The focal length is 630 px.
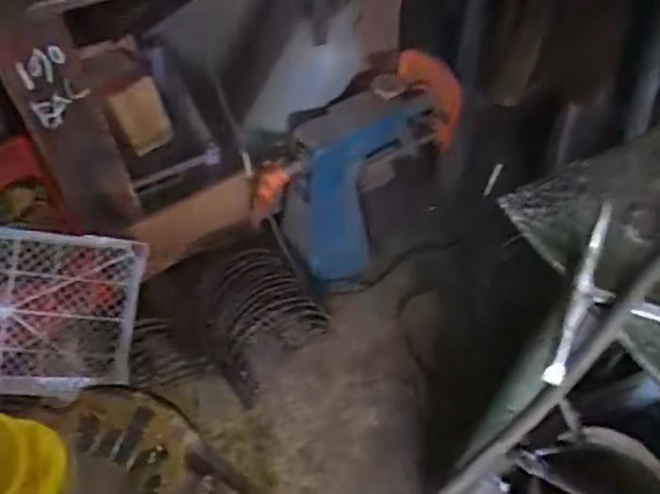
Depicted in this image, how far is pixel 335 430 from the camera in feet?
4.33

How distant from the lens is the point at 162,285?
4.649ft

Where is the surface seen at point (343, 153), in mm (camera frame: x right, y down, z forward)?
(28, -194, 1297)

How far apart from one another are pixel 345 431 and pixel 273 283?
0.35 m

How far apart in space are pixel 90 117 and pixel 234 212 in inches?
16.36

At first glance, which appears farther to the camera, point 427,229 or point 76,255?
point 427,229

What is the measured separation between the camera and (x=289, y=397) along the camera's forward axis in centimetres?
137.7

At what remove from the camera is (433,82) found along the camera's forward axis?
1323mm

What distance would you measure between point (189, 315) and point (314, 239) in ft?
1.06

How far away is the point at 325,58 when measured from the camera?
117.3 cm

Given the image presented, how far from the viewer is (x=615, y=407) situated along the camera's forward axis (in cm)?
114.4

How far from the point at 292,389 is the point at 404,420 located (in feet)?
0.84

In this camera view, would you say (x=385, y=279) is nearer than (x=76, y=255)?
No

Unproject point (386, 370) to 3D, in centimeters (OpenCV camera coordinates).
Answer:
(12.7, 28.1, 142.0)

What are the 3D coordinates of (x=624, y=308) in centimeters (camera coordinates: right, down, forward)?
(20.0, 4.2, 42.4)

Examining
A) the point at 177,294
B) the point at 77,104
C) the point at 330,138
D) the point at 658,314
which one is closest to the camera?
the point at 658,314

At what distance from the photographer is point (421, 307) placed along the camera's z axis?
4.839 feet

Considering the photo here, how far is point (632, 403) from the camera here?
3.731ft

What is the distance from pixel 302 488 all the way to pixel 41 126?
0.82m

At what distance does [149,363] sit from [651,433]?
3.259 ft

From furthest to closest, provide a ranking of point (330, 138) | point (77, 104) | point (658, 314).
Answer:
point (330, 138) > point (77, 104) > point (658, 314)

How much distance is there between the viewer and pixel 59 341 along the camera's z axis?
106.5cm

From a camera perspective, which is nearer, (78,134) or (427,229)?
(78,134)
